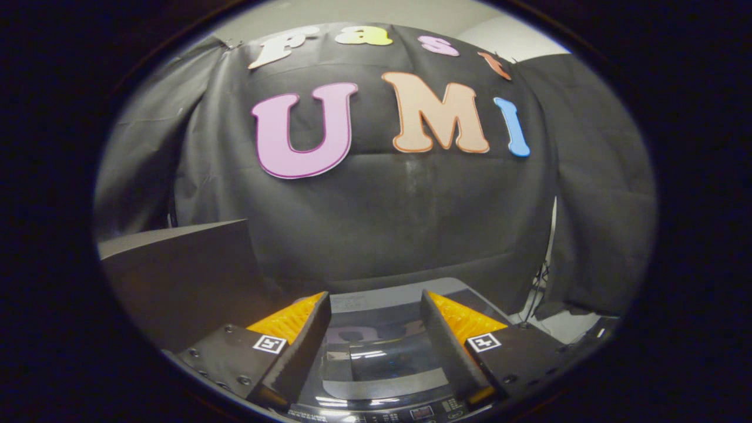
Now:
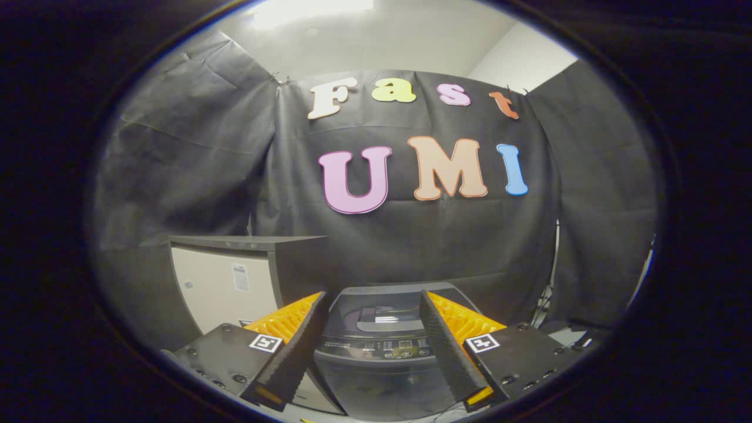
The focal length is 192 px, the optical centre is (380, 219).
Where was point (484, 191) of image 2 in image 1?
[485, 147]
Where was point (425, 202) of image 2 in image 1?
[408, 157]
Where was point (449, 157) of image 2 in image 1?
[440, 99]
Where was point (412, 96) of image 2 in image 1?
[388, 41]
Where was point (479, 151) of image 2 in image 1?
[476, 100]
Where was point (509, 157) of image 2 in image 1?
[508, 113]
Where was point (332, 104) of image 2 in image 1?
[282, 50]
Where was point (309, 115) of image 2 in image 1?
[250, 65]
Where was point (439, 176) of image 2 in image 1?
[428, 121]
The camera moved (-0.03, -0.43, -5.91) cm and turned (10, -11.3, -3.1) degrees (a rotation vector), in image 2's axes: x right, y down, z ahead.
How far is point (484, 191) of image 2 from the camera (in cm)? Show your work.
Same point in image 1: (485, 147)
Lens distortion: too large to triangulate
Estimated depth ≈ 16.3 cm
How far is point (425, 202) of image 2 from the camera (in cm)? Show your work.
Same point in image 1: (408, 157)
Lens distortion: too large to triangulate
Estimated depth ≈ 16.5 cm
